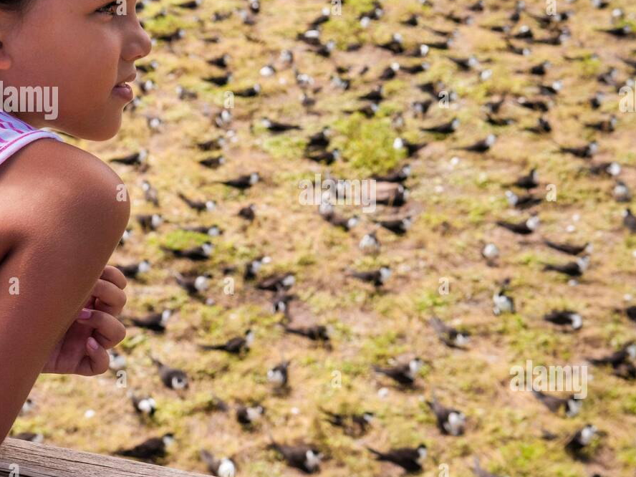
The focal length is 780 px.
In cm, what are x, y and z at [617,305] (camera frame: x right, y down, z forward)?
(202, 45, 524)

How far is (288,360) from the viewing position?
15.9 feet

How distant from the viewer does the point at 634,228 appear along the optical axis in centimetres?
592

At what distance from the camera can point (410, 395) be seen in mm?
4591

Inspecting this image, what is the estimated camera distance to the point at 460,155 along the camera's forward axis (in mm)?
6747

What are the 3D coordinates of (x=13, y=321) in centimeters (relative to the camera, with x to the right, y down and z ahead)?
(-50, 13, 129)

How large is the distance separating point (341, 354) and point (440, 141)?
9.02 ft

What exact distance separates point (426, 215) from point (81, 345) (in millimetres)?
4574

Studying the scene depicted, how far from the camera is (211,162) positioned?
6.59 meters

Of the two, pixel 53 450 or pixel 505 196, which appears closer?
pixel 53 450

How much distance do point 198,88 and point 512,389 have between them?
4449 millimetres

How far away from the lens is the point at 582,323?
16.7 ft

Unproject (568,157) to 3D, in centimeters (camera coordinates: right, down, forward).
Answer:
(217, -71, 672)

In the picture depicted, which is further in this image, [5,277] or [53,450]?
[53,450]

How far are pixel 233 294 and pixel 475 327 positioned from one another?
164cm

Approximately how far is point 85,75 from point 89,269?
377mm

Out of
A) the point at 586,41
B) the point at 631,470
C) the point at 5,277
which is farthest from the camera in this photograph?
the point at 586,41

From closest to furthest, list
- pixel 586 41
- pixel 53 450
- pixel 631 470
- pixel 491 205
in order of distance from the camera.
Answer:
1. pixel 53 450
2. pixel 631 470
3. pixel 491 205
4. pixel 586 41

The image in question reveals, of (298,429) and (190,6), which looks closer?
(298,429)

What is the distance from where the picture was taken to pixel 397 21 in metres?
8.90

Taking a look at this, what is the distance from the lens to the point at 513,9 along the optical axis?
921cm

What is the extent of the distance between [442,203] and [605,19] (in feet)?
14.2

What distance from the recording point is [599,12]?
30.1 ft
